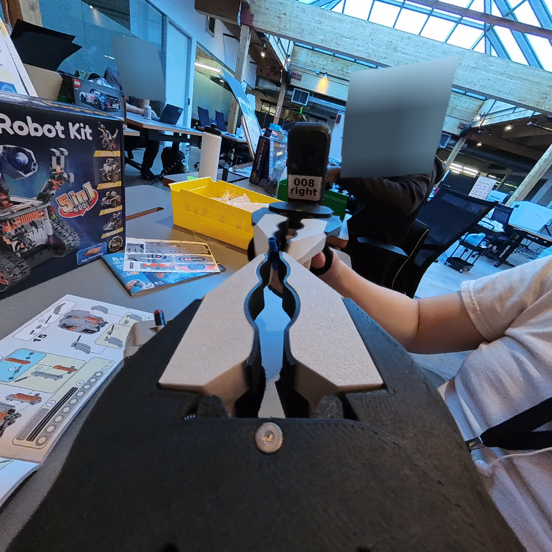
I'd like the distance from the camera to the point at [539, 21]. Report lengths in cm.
406.7
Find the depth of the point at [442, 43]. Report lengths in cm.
433.0
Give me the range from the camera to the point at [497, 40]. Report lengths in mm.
4666
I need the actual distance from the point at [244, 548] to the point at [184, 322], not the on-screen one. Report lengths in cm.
6.1
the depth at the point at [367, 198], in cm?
92.4
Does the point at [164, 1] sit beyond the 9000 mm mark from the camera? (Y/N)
N
